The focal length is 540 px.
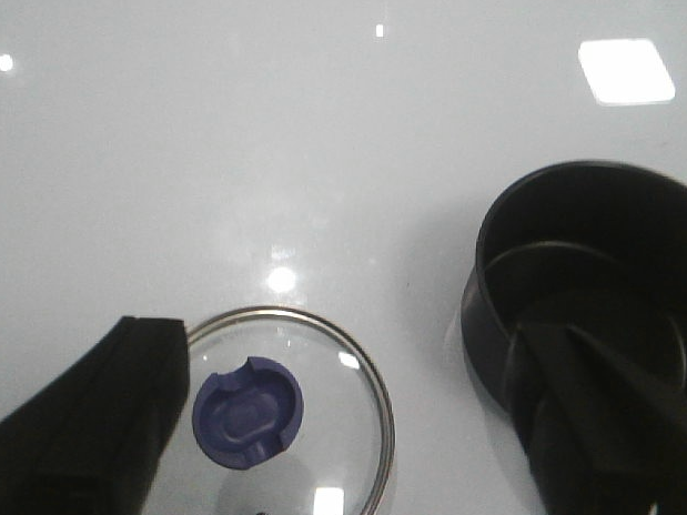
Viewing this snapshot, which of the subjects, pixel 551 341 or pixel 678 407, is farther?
pixel 551 341

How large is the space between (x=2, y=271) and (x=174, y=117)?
0.191 metres

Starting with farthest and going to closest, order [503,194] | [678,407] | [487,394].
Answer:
1. [487,394]
2. [503,194]
3. [678,407]

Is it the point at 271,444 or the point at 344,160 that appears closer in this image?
the point at 271,444

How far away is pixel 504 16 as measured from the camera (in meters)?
0.575

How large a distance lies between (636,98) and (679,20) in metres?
0.143

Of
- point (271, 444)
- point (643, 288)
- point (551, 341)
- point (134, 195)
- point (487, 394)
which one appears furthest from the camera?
point (134, 195)

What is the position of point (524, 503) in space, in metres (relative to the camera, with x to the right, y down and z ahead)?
(0.108, 0.147, 0.335)

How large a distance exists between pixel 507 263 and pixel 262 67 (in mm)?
305

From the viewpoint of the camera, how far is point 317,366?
376 millimetres

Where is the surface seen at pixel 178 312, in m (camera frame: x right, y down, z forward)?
(-0.119, 0.039, 0.397)

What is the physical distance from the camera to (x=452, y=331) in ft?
1.280

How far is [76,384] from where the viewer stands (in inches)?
3.22

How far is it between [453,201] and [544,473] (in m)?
0.375

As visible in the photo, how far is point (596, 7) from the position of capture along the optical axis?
0.582 m

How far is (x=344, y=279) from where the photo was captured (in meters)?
0.411

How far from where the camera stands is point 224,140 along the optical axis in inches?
19.01

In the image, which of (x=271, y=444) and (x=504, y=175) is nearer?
(x=271, y=444)

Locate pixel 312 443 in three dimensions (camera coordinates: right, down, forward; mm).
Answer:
(-20, 117, 352)

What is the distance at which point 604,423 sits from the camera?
3.15 inches

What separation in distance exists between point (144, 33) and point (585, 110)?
1.453 ft

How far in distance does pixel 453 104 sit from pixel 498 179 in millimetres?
94

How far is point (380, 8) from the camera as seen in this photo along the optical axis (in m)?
0.580
